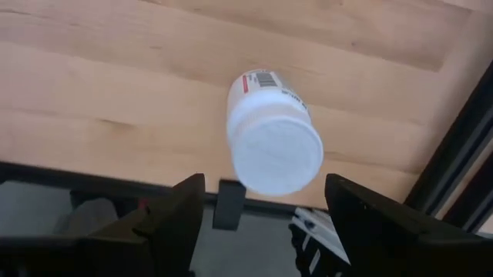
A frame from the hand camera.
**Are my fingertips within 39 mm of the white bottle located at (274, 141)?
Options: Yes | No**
Yes

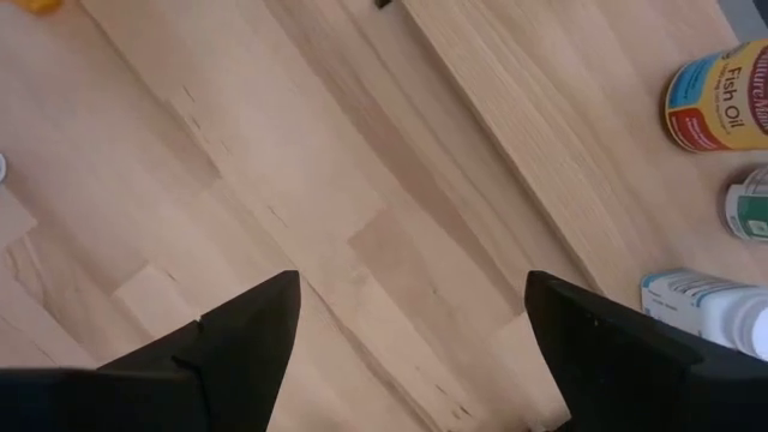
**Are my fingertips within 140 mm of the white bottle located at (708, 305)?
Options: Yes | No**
No

